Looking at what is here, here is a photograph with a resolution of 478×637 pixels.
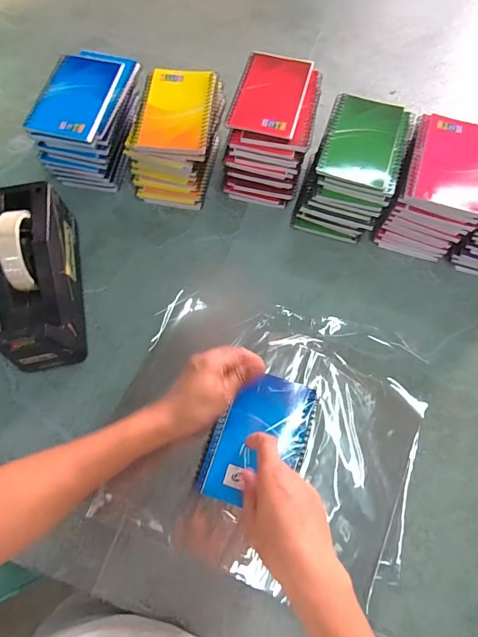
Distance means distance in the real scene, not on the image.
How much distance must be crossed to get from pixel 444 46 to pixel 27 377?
85.7 centimetres

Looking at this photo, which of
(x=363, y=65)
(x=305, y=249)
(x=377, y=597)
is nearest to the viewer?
(x=377, y=597)

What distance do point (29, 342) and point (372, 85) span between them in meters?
0.650

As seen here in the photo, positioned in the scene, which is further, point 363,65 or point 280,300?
point 363,65

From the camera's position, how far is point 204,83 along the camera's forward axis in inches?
20.09

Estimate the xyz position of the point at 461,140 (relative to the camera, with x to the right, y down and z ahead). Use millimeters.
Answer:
(266, -214, 464)

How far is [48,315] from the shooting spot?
42.0 cm

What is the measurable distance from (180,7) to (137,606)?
956 mm

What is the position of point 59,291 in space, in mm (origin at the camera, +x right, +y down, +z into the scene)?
(-203, -31, 445)

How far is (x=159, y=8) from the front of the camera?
0.744m

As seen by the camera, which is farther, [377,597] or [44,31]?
[44,31]

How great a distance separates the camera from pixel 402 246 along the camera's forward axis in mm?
523

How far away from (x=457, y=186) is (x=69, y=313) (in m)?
0.467

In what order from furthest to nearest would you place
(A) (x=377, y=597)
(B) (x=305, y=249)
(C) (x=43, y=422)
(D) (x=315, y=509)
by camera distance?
(B) (x=305, y=249) → (C) (x=43, y=422) → (A) (x=377, y=597) → (D) (x=315, y=509)

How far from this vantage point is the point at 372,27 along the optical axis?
2.300 ft

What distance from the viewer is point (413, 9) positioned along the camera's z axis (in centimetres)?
71.9

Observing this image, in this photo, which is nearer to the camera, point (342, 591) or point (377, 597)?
point (342, 591)

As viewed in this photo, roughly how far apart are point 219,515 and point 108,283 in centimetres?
31.0

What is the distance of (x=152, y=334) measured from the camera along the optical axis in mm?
493

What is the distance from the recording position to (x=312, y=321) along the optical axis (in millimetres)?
502

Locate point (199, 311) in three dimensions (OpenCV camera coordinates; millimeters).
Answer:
(-50, -9, 496)

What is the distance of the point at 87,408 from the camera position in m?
0.462

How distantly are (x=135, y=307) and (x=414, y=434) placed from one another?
36.5 cm
